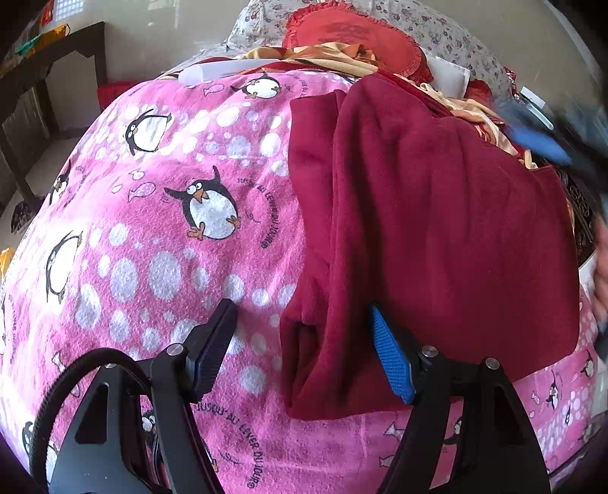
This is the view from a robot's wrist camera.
The image puts pixel (111,156) at a depth of 155 millimetres.
Measured from the camera, pixel (115,292) is 91 millimetres away.
The z-distance from the camera to pixel (435,324) is 111 millimetres.
The camera depth at pixel (469,88) is 540 millimetres.
Pixel (209,136) lies at roughly 157 millimetres from the camera.
Pixel (450,129) has a depth from the camera of 140 millimetres.
